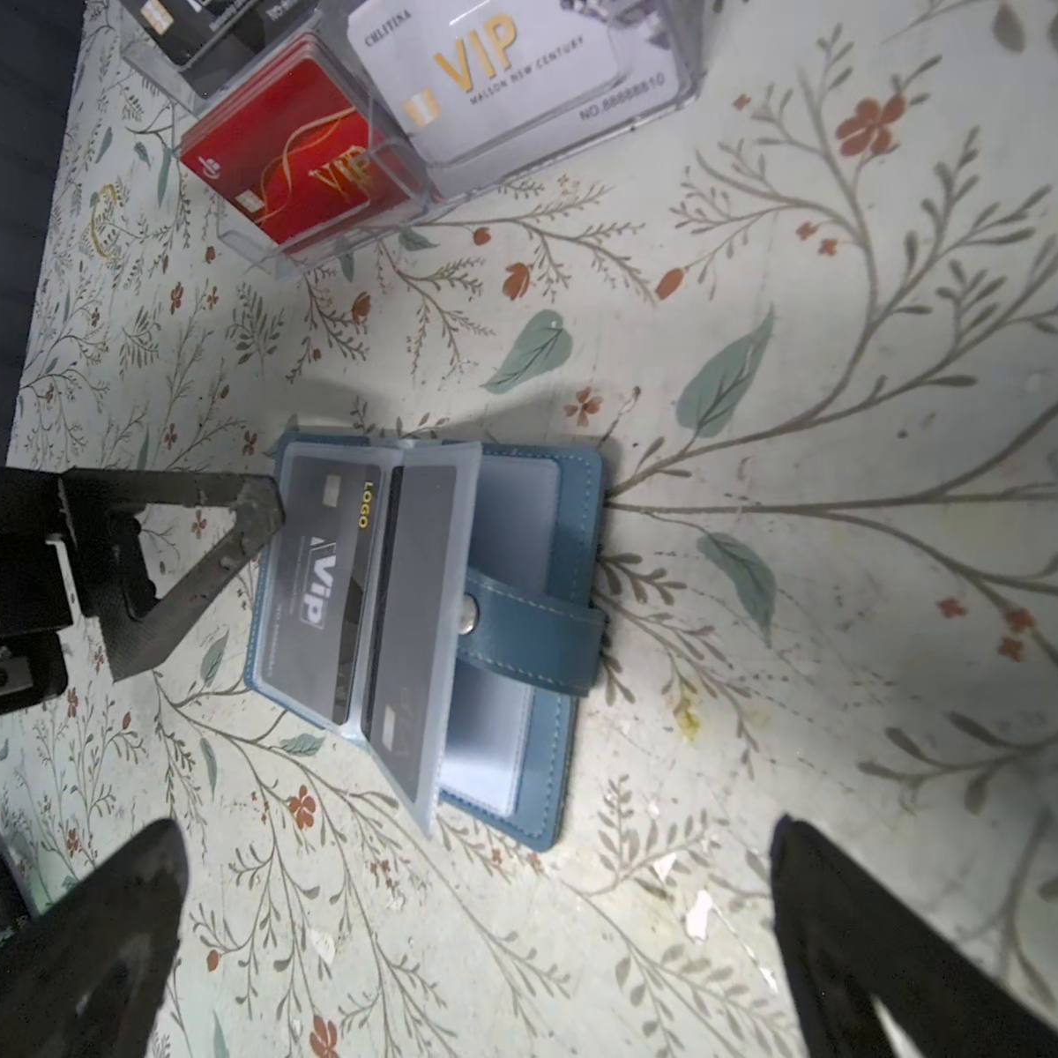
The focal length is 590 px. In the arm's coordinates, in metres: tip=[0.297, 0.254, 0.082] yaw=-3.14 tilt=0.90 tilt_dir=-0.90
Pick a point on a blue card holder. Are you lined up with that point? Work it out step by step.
Blue card holder: pixel (526, 651)
Where the gripper would land, going straight down: (649, 774)
Gap right in the image: about -0.019 m
Gap up in the image: about 0.028 m
Image right, in the arm's axes = (cos(yaw), sin(yaw)) = (cos(-3.14), sin(-3.14)) = (-1.000, -0.002)
Image up, in the arm's axes = (-sin(yaw), cos(yaw)) = (0.002, -1.000)
Move = gap right * image right + gap up * image up = -0.019 * (-1.000, -0.002) + 0.028 * (0.002, -1.000) = (0.019, -0.028) m
Goal = tip + move = (0.297, 0.254) + (0.019, -0.028) = (0.316, 0.226) m
Length of the move = sqrt(0.019^2 + (-0.028)^2) = 0.034 m
Lined up (within 0.02 m)? 0.034 >= 0.02, so no
